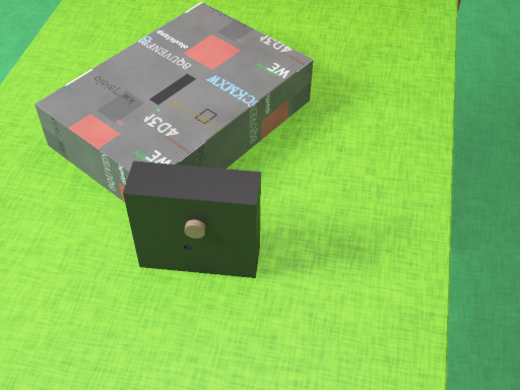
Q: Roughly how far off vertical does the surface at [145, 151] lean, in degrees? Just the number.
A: 90
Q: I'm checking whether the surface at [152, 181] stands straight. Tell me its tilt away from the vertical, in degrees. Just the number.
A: 90
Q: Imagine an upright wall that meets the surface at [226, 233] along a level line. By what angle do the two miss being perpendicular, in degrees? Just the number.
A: 90
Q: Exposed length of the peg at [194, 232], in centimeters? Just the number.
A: 0.6
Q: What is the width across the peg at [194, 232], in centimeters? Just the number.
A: 1.8
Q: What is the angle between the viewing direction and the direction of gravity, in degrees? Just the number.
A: 41
